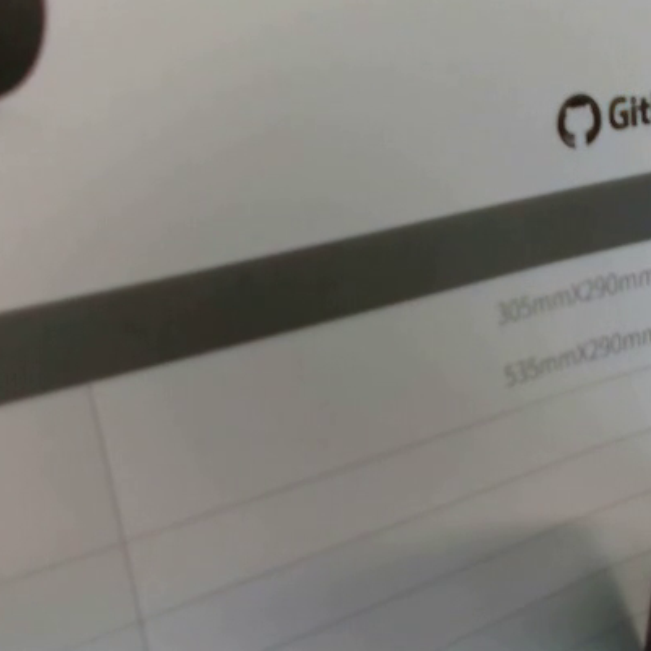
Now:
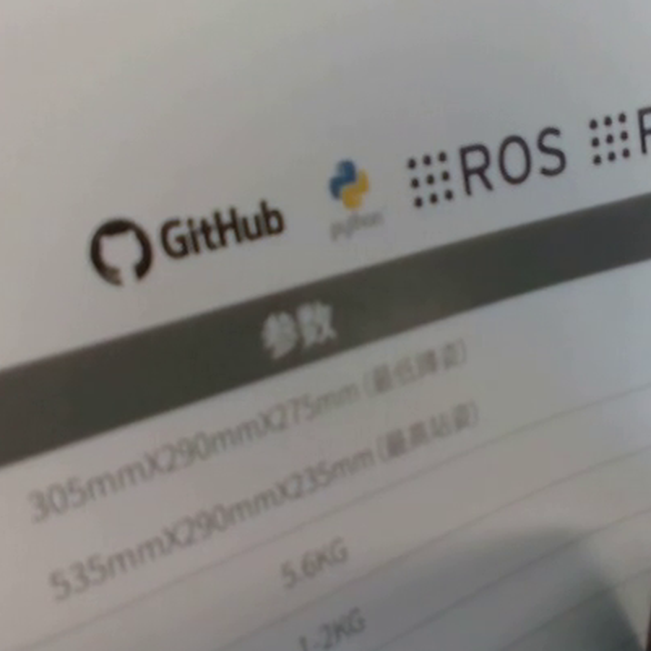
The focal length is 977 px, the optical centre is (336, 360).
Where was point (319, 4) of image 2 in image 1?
out of view
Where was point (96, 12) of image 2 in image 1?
out of view
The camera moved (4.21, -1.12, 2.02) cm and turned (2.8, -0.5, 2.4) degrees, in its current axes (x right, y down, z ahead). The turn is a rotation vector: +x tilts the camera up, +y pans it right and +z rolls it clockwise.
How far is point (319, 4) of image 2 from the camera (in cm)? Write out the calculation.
In image 1: out of view, so can't triangulate
Estimated depth ≈ 10.1 cm
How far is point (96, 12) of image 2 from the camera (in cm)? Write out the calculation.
In image 1: out of view, so can't triangulate
Estimated depth ≈ 8.9 cm
